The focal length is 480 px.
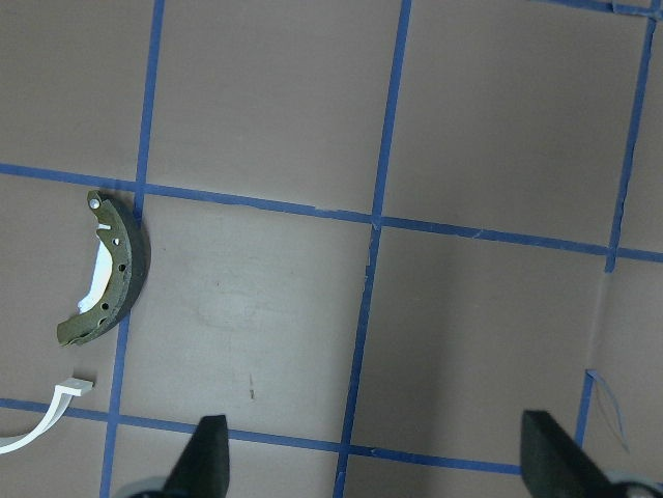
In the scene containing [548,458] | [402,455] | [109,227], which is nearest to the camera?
[548,458]

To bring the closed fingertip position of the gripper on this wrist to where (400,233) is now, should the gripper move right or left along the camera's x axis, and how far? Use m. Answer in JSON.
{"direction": "right", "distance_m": 0.054}

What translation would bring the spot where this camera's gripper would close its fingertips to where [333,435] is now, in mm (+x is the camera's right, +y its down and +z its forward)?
(-14, 133, 337)

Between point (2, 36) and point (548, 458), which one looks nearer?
point (548, 458)

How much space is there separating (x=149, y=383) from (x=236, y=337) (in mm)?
101

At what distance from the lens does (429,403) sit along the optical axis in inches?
19.51

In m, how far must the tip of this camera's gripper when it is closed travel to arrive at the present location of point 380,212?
0.339

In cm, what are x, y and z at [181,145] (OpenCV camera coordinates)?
(-15.1, -10.4, 47.8)

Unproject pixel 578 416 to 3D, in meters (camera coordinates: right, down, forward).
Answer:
(0.253, 0.172, 0.497)

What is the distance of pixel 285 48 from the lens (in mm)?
472

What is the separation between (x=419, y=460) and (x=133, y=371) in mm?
309

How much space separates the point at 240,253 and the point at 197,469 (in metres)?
0.377

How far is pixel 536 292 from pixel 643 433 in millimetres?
190

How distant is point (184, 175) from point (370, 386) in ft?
0.932

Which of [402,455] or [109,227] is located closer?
[109,227]

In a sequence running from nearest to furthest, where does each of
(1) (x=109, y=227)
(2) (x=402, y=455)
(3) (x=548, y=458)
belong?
1. (3) (x=548, y=458)
2. (1) (x=109, y=227)
3. (2) (x=402, y=455)

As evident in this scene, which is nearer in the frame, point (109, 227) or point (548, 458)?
point (548, 458)

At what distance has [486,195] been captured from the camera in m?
0.482

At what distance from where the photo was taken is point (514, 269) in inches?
19.19

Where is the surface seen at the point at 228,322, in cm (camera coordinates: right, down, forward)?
(-10.8, 7.2, 48.9)

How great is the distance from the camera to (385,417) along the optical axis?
1.628 feet

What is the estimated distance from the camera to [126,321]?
19.22 inches

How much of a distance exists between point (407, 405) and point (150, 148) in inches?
14.45

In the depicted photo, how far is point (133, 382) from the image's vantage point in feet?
1.616

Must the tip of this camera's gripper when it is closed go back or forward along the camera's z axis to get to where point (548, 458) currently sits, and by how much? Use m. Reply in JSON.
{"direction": "back", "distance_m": 0.034}

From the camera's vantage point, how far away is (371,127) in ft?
1.567

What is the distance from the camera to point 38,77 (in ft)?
1.550
